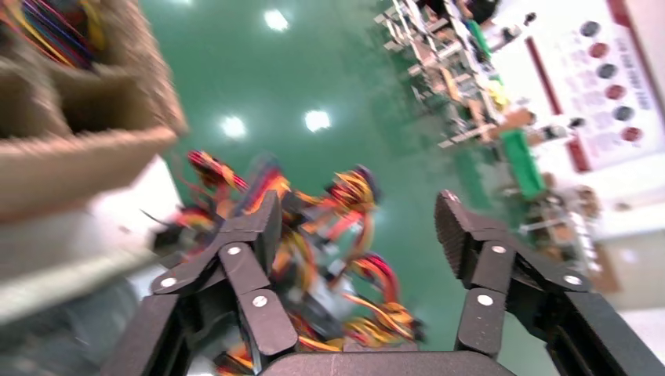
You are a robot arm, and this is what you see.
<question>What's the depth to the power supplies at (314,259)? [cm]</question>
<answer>35.4 centimeters</answer>
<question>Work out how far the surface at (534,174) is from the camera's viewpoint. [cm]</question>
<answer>287.5 centimeters</answer>
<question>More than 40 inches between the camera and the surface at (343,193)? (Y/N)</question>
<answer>N</answer>
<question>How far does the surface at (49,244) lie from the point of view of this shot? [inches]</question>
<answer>16.0 inches</answer>
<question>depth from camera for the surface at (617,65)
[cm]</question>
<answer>302.9 centimeters</answer>
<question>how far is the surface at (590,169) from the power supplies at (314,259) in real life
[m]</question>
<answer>3.797 meters</answer>
